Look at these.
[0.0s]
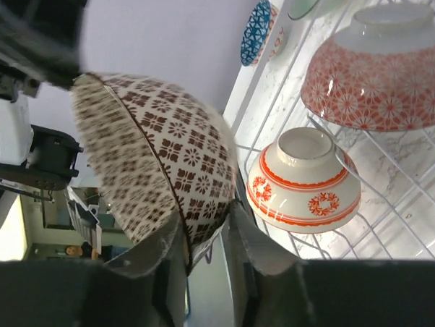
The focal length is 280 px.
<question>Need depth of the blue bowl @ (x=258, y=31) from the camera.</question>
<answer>56.8 centimetres</answer>
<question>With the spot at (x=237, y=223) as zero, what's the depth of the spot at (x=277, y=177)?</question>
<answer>14.4 centimetres</answer>
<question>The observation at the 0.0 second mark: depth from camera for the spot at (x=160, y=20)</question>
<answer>68.4 centimetres</answer>
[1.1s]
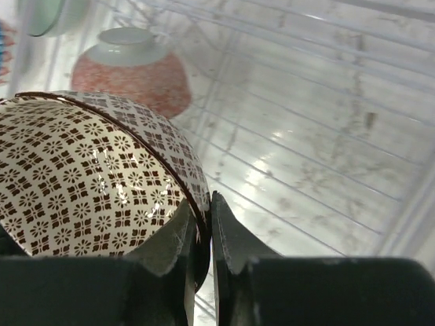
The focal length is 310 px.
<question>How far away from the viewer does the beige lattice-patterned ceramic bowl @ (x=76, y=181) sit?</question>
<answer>17.5 centimetres</answer>
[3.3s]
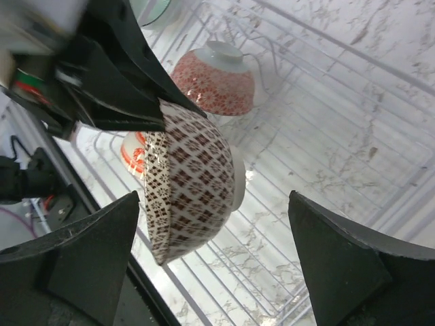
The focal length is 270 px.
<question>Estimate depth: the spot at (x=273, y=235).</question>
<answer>36.9 centimetres</answer>
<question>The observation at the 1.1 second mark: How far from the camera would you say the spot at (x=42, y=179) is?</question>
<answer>16.4 centimetres</answer>
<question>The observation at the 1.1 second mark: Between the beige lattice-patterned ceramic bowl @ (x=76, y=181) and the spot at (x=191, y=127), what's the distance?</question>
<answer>18.6 centimetres</answer>
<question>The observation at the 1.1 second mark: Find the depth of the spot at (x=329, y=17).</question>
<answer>26.9 centimetres</answer>
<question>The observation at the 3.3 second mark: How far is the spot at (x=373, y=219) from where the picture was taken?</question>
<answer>31.5 centimetres</answer>
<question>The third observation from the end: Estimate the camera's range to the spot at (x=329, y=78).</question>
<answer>20.1 centimetres</answer>
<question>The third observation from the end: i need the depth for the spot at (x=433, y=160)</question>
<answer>24.5 centimetres</answer>
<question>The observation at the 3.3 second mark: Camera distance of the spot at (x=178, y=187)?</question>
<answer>14.1 centimetres</answer>
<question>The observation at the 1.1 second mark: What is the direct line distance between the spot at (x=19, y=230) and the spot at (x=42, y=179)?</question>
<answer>3.0 centimetres</answer>
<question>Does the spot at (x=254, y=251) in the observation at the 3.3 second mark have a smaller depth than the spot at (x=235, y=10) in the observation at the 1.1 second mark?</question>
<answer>No</answer>
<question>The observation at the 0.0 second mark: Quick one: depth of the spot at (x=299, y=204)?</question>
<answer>24.3 centimetres</answer>
